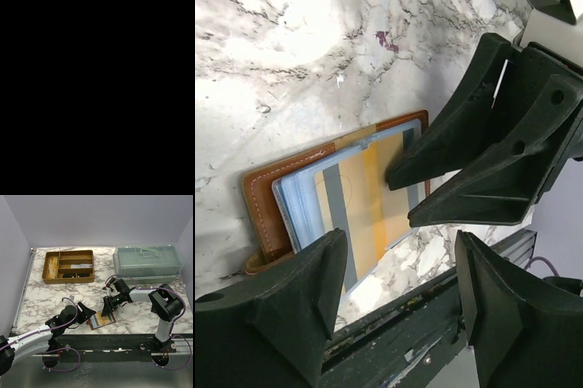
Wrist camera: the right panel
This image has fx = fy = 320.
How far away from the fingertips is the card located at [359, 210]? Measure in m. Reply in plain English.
The Euclidean distance from the gripper fingertips to the card located at [359, 210] is 0.066 meters.
